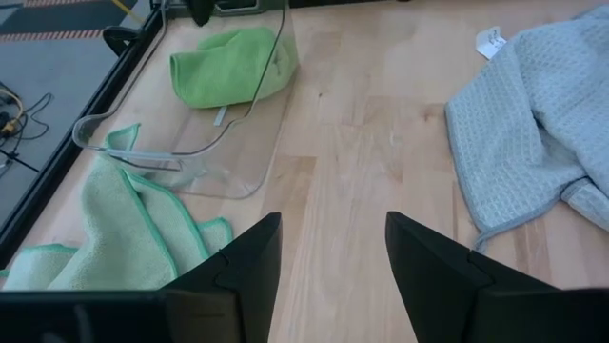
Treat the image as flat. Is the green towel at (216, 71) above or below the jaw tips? Above
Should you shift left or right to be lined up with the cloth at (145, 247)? Left
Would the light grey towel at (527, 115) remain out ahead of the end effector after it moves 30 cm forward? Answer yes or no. No
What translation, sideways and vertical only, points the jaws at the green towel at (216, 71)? Left 12.4 cm / up 4.5 cm
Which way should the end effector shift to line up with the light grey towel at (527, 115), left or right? Right
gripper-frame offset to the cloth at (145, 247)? Left 17.3 cm / down 11.8 cm / forward 16.6 cm
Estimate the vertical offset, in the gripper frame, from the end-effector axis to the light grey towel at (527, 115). Up 1.1 cm
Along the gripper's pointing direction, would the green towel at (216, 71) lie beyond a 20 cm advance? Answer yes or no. Yes
